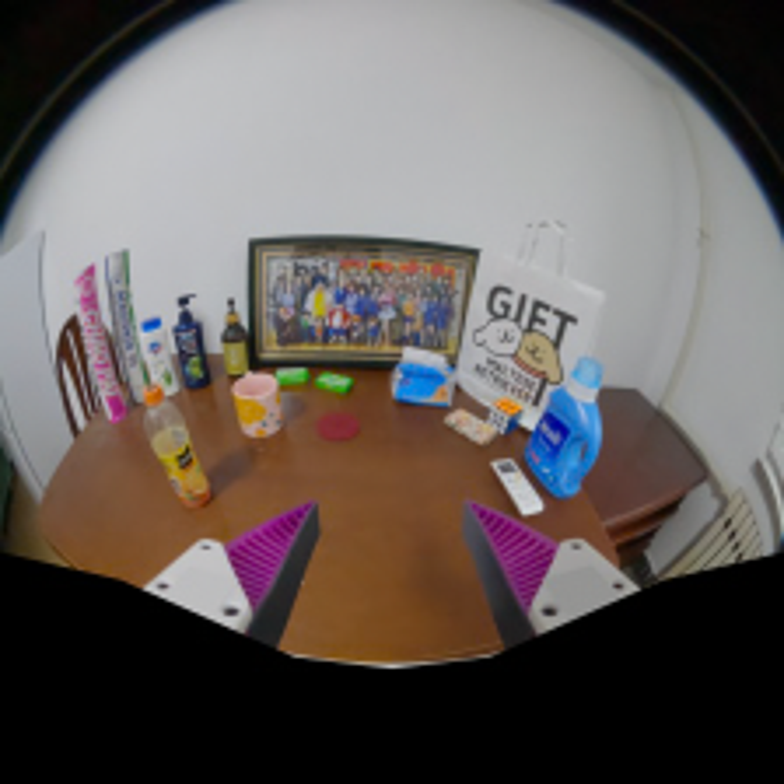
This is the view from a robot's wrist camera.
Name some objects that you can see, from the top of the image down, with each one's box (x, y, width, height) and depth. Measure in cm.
- white gift bag: [458, 220, 148, 210]; 60.5 cm
- framed group photo: [248, 238, 232, 130]; 77.3 cm
- dark blue pump bottle: [172, 294, 38, 94]; 59.8 cm
- green glass bottle: [220, 298, 28, 80]; 68.5 cm
- blue detergent bottle: [525, 357, 77, 140]; 47.0 cm
- blue tissue pack: [392, 360, 63, 46]; 71.2 cm
- green small box: [276, 368, 32, 17]; 73.6 cm
- pink mug: [231, 371, 53, 67]; 51.8 cm
- green small box: [315, 374, 39, 22]; 72.6 cm
- orange soda bottle: [144, 385, 66, 123]; 31.6 cm
- red round coaster: [318, 413, 42, 28]; 61.3 cm
- white remote control: [490, 458, 52, 56]; 47.3 cm

